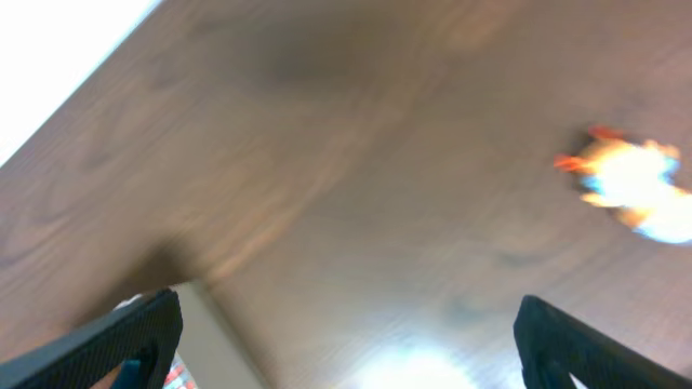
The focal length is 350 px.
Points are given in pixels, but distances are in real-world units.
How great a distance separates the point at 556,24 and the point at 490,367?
1.215ft

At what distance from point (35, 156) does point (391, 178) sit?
484 millimetres

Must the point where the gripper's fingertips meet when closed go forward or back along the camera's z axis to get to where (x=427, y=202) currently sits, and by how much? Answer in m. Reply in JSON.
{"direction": "forward", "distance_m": 0.287}

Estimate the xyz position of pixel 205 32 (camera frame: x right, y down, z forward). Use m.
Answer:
(-0.175, -0.205, 0.445)

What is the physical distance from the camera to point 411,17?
403 millimetres

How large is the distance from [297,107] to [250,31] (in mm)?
119

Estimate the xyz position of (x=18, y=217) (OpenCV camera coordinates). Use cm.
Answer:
(-43.9, 3.4, 47.1)

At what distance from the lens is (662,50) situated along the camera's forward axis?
354 mm

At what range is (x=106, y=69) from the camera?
466 millimetres

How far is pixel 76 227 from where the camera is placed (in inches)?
17.94

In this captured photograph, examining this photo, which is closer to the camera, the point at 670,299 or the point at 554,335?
the point at 554,335

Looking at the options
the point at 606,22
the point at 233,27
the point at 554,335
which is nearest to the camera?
the point at 554,335

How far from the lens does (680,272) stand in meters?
0.335

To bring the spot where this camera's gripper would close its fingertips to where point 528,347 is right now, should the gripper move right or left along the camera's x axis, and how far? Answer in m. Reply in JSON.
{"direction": "right", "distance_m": 0.047}

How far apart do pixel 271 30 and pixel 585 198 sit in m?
0.400

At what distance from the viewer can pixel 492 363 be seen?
0.357m

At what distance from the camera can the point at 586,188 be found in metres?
0.355

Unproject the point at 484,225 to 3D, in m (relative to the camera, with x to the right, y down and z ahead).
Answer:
(0.150, 0.034, 0.370)

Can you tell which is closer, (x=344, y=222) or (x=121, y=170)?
(x=344, y=222)

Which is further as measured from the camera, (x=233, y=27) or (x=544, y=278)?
(x=233, y=27)

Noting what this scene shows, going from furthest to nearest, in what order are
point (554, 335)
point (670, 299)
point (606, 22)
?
1. point (606, 22)
2. point (670, 299)
3. point (554, 335)

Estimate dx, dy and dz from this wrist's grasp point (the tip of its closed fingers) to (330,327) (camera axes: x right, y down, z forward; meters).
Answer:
(-0.014, 0.115, 0.294)

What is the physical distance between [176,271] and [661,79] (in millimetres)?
571

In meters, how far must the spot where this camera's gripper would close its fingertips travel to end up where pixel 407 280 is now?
0.299

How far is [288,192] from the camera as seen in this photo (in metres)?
0.410

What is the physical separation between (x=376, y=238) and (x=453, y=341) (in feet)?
0.440

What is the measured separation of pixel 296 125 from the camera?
0.415 meters
